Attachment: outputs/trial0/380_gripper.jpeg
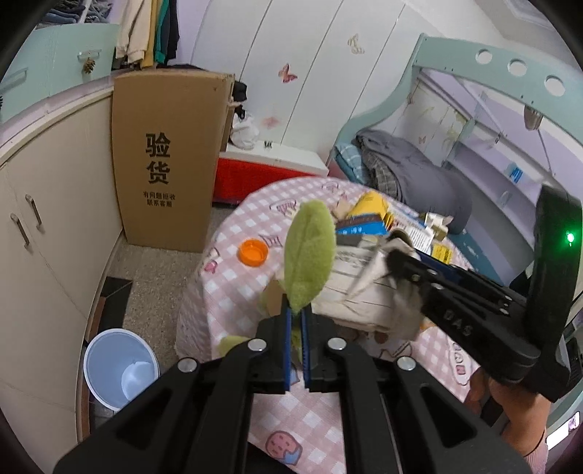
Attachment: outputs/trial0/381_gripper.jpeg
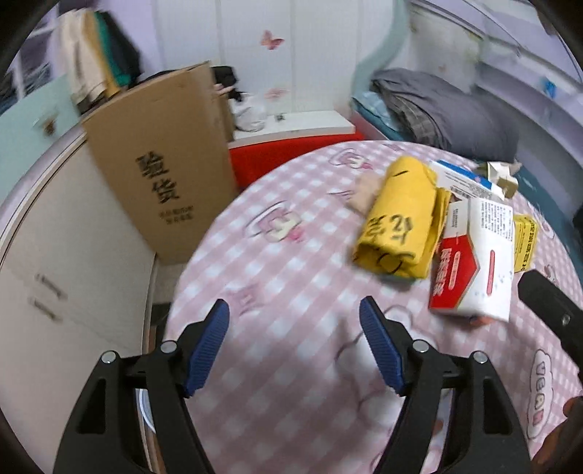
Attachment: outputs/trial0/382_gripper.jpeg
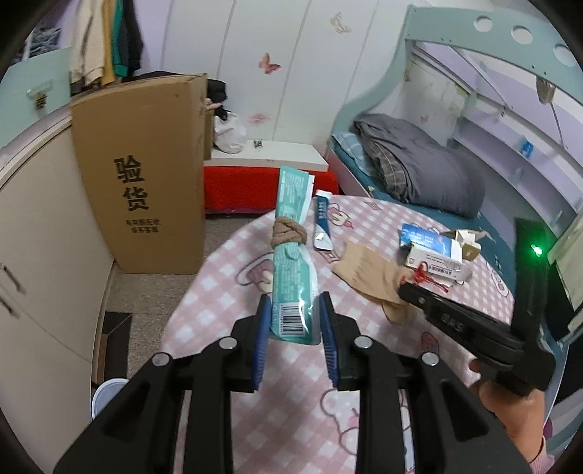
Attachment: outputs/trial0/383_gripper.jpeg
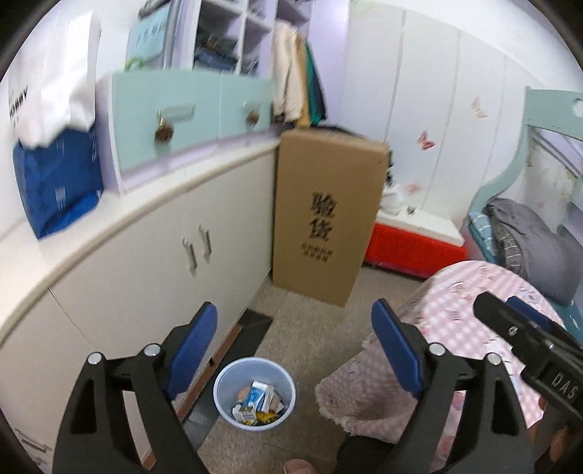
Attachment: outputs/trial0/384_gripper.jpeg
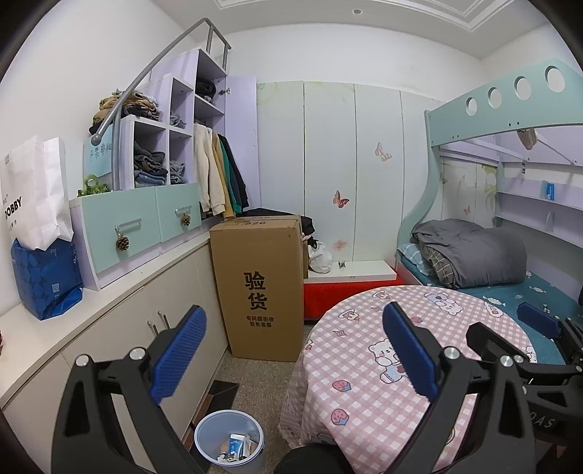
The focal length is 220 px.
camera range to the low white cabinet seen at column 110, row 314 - 435 mm
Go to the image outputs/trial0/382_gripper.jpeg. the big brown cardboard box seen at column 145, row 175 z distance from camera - 598 mm
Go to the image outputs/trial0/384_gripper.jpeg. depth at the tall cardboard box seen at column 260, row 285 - 1114 mm
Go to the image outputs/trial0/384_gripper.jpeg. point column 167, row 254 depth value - 862 mm
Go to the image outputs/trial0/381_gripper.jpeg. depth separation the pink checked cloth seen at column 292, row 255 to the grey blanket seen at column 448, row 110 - 522 mm
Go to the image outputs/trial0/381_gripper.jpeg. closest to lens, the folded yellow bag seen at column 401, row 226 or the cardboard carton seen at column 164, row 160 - The folded yellow bag
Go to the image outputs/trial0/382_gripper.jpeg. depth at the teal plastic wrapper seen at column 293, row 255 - 137 mm
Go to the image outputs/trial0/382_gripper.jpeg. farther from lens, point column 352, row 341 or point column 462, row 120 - Point column 462, row 120
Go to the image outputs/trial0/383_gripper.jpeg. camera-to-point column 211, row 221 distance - 623 mm
